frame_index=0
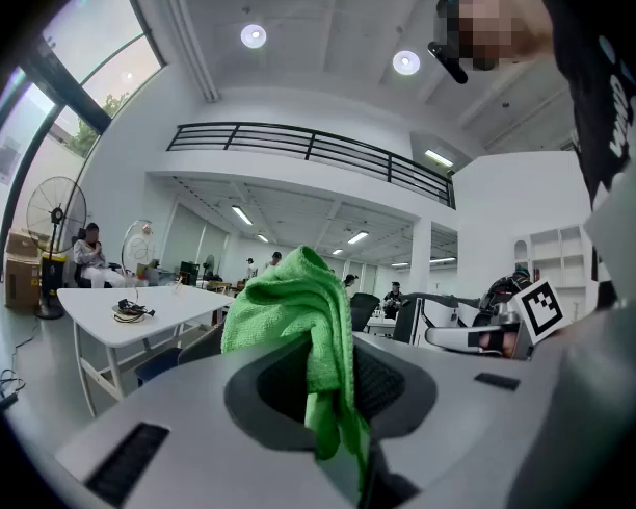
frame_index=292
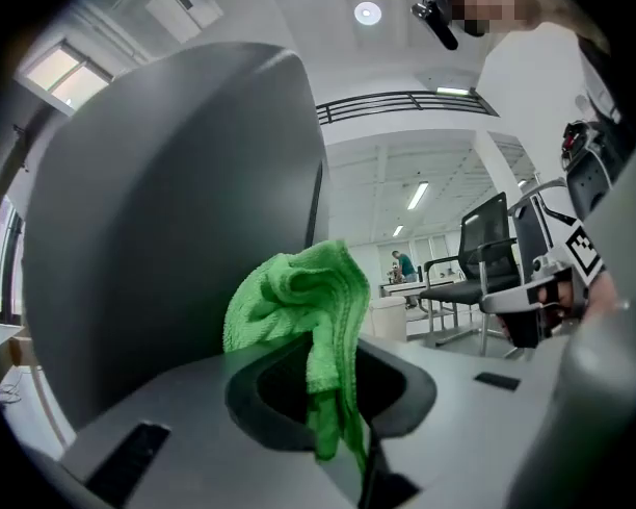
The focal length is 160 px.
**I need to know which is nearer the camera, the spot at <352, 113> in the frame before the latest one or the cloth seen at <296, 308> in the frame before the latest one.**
the cloth seen at <296, 308> in the frame before the latest one

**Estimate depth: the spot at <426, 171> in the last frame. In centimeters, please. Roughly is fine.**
274 cm

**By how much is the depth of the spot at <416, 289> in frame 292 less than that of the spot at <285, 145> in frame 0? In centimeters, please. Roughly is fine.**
117 cm

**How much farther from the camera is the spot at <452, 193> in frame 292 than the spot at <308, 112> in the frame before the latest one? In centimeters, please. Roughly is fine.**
65 cm

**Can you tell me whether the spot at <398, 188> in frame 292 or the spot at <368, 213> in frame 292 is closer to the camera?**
the spot at <398, 188> in frame 292

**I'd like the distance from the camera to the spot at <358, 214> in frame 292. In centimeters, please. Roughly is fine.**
467 cm

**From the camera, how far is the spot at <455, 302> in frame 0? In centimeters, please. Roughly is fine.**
143 cm

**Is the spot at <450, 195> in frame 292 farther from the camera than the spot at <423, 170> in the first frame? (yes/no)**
yes

